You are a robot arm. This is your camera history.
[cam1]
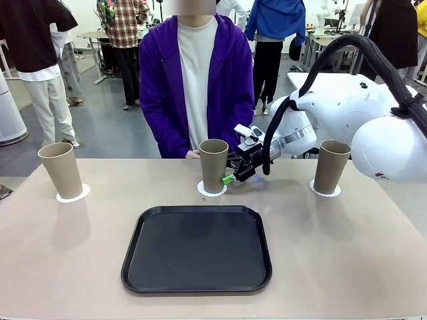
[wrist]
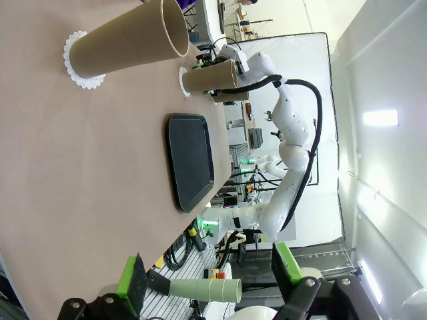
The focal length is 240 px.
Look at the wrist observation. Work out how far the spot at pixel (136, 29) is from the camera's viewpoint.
23.8 cm
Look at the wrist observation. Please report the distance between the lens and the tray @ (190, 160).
74.1 cm
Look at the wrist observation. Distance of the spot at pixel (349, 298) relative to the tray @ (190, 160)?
68.0 cm
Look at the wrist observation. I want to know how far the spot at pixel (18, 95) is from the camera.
20.0 cm
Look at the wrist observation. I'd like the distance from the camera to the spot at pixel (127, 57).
27.2 cm
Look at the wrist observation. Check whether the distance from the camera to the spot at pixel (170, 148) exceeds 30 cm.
yes
